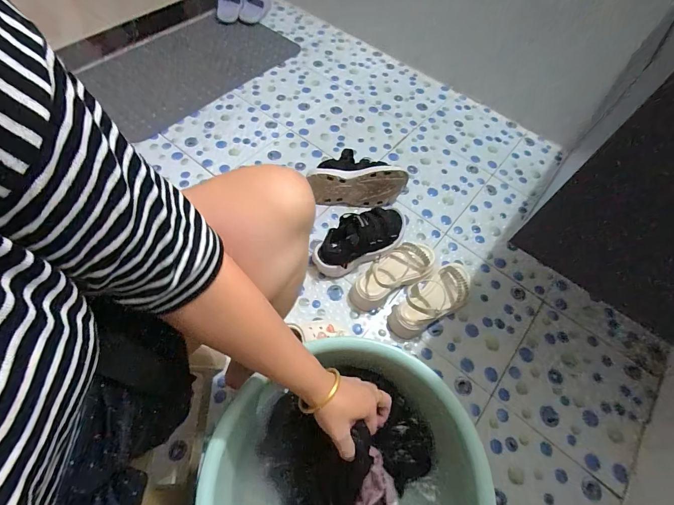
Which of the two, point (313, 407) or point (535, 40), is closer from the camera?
point (313, 407)

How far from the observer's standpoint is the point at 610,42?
3.539 ft

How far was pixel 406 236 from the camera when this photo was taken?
3.016 ft

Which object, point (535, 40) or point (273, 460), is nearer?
point (273, 460)

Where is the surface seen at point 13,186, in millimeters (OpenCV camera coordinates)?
(-144, -29, 150)

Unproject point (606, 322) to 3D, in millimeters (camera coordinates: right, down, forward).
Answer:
(680, 176, 854)

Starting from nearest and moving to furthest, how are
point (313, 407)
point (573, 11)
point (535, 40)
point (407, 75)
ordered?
point (313, 407)
point (573, 11)
point (535, 40)
point (407, 75)

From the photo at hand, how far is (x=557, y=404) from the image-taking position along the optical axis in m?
0.753

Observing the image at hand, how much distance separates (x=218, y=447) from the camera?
39.9 cm

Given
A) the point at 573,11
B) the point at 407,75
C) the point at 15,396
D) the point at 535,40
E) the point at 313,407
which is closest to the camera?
the point at 15,396

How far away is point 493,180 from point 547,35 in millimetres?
524

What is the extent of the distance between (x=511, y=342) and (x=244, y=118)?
1.034 meters

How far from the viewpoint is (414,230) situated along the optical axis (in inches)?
37.43

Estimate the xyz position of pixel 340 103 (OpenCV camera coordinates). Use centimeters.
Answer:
(1.0, -53.7, 122.0)

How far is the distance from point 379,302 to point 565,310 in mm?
487

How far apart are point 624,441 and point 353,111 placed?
1173 millimetres

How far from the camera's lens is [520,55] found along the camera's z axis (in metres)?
1.241

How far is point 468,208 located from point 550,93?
0.694m

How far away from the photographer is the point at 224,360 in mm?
711

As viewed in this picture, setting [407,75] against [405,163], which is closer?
[405,163]

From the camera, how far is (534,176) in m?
1.102

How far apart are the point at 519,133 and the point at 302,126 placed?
0.773 m

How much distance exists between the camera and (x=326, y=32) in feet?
4.417
